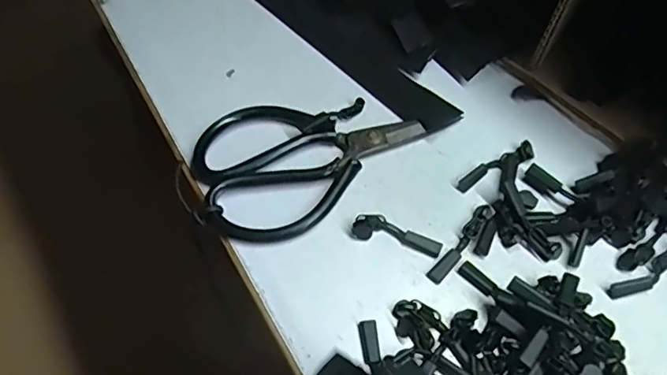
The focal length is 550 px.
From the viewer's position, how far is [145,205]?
1707mm

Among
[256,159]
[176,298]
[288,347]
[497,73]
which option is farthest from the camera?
[176,298]

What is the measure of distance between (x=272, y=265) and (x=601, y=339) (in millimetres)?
192

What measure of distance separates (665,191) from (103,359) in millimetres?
1939

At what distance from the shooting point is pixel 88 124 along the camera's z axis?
4.744 ft

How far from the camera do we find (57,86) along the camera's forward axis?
1.331 metres

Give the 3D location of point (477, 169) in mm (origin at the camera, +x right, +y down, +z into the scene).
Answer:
(97, -12, 367)

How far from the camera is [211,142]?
1.225 ft

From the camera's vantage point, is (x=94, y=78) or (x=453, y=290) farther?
(x=94, y=78)

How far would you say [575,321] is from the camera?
12.01 inches

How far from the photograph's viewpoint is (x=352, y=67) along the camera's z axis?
0.442 metres

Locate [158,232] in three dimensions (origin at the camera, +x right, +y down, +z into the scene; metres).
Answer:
(-0.570, 0.145, 1.782)

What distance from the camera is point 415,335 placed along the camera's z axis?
305 millimetres

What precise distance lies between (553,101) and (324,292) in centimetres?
22.3

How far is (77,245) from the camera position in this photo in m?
1.712

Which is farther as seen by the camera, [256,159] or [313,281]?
[256,159]

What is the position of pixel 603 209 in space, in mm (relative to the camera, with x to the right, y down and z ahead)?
(163, 13, 329)

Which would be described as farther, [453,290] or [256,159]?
[256,159]

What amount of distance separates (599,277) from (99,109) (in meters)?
1.354

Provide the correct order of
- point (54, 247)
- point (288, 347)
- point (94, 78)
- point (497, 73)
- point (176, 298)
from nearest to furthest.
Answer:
point (288, 347) → point (497, 73) → point (94, 78) → point (54, 247) → point (176, 298)

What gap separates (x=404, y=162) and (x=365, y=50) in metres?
0.111

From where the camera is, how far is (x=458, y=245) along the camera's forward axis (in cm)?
33.9

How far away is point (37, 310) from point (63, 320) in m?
0.086
